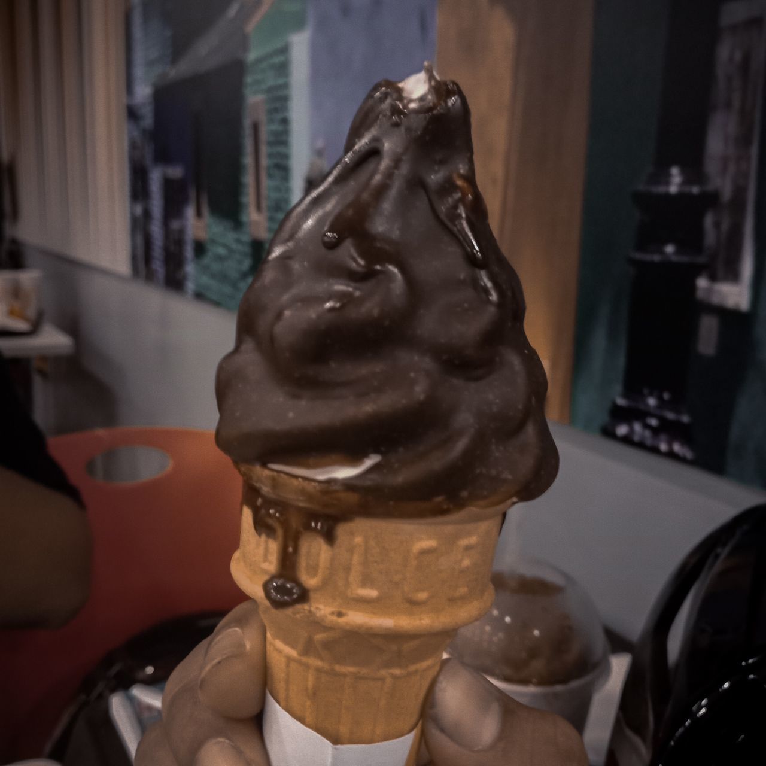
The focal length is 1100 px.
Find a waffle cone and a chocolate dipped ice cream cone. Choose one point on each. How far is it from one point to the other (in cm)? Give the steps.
Waffle cone: pixel (367, 611), depth ~ 23.5 cm
Chocolate dipped ice cream cone: pixel (377, 420), depth ~ 22.7 cm
Difference across the image ~ 4.1 cm
Depth difference = 23.5 - 22.7 = 0.8 cm
Distance = sqrt(difference across the image**2 + depth difference**2) = sqrt(4.1**2 + 0.8**2) = 4.2 cm
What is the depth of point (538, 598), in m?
0.352
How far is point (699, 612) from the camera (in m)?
0.284
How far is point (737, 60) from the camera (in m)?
0.332
